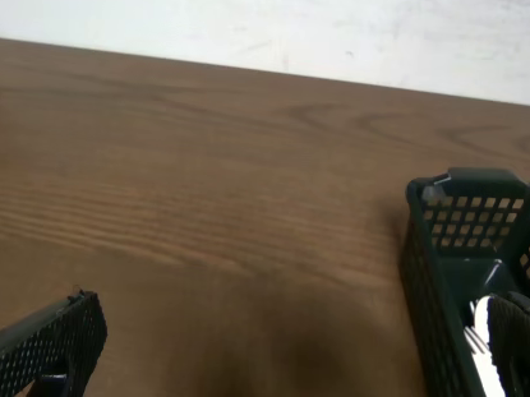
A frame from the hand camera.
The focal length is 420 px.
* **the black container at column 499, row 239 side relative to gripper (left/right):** Right.
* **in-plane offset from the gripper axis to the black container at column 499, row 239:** Right: 18.3 centimetres, down: 14.3 centimetres.
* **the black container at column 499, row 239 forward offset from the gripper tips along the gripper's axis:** 22.7 centimetres.
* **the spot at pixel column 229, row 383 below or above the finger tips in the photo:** Below.
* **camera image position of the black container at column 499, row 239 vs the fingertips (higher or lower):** Higher.
